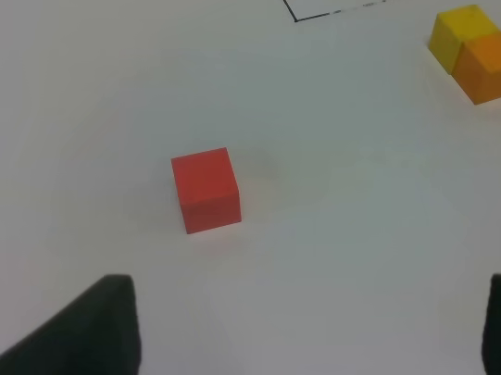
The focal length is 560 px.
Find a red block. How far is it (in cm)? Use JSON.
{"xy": [205, 176], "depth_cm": 38.6}
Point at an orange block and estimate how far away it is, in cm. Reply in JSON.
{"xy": [491, 67], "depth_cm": 45.6}
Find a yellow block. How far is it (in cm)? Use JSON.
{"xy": [459, 25], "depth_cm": 48.4}
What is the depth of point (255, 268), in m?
0.390
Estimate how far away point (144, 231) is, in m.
0.405
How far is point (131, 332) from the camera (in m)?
0.121
